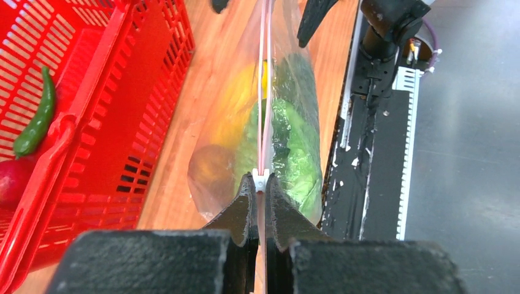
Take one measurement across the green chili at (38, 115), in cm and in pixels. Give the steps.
Actual size ≈ 14.1 cm
Edge pixels: (24, 155), (52, 80)
Apparent size = √((52 - 24)² + (155 - 80)²) = 80 px
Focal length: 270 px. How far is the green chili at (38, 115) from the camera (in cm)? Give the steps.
Depth = focal length · actual size / apparent size = 270 · 14.1 / 80 = 47.6 cm
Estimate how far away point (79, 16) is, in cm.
51.7
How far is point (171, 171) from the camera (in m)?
0.461
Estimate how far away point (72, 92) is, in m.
0.506
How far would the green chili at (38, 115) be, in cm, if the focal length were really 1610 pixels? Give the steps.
Depth = focal length · actual size / apparent size = 1610 · 14.1 / 80 = 283.8 cm
